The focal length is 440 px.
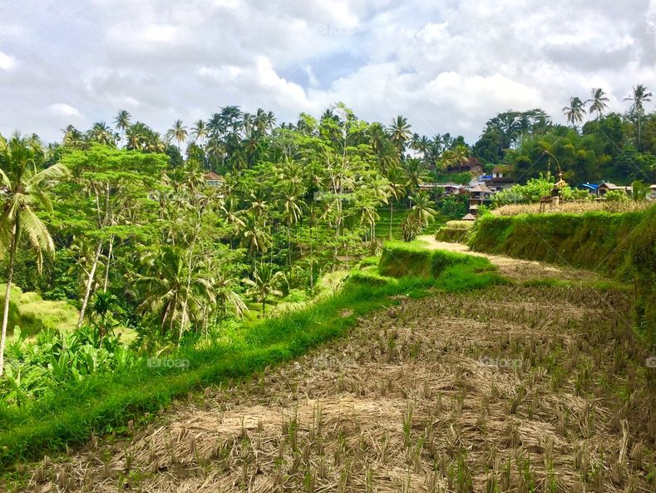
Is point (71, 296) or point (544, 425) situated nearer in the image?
point (544, 425)

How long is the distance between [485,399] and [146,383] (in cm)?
359

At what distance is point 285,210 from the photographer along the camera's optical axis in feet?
148

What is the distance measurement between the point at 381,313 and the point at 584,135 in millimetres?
74124

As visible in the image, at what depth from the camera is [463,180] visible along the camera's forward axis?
257 ft

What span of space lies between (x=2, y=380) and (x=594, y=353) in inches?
684

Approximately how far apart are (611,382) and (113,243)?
3169 centimetres

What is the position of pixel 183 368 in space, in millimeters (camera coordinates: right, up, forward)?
(-1813, -1525, 5450)

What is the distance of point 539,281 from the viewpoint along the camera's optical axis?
10.4 m

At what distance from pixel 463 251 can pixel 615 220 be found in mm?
7451

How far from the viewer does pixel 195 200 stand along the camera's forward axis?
4484cm

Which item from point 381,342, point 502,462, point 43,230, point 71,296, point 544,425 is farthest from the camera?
point 71,296

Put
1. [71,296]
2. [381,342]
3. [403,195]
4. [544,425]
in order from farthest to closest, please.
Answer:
[403,195]
[71,296]
[381,342]
[544,425]

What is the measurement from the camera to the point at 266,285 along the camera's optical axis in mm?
40314

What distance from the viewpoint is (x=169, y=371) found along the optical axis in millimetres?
5373

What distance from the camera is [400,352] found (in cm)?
541

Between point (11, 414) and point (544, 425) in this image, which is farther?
point (11, 414)

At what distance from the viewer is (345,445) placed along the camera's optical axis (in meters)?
3.15

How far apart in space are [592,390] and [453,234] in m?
26.0

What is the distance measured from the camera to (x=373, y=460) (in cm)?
295

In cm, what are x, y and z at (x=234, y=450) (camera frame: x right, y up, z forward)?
(-68, -147, 316)

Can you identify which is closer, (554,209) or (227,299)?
(554,209)

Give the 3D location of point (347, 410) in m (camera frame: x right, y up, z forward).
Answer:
(0.17, -1.39, 3.73)
